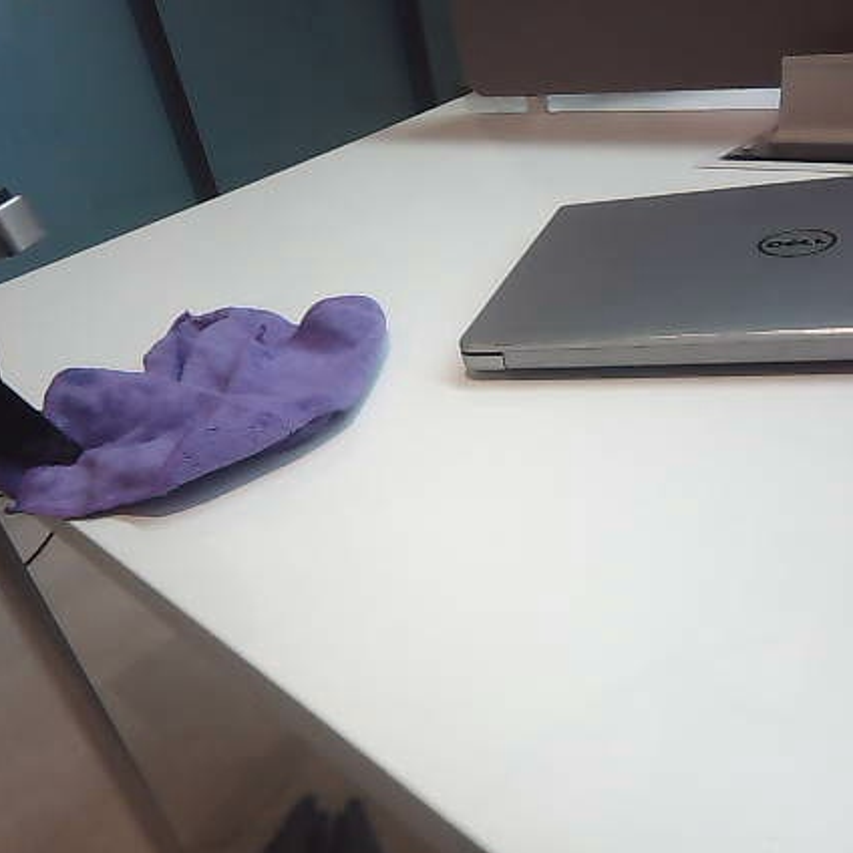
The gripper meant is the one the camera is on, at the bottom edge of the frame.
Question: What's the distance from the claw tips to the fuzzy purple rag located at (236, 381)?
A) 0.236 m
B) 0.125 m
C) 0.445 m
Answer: C

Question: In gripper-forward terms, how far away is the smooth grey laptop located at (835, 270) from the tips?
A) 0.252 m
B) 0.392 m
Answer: B

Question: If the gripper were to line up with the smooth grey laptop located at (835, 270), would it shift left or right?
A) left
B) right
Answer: B

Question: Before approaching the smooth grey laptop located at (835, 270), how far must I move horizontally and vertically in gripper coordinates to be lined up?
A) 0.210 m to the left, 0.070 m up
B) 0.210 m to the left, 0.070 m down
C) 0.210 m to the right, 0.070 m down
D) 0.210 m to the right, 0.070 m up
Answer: C

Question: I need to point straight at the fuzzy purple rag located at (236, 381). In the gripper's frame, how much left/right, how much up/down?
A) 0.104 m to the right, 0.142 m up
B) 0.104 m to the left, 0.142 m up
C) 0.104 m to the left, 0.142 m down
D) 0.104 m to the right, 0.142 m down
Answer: C

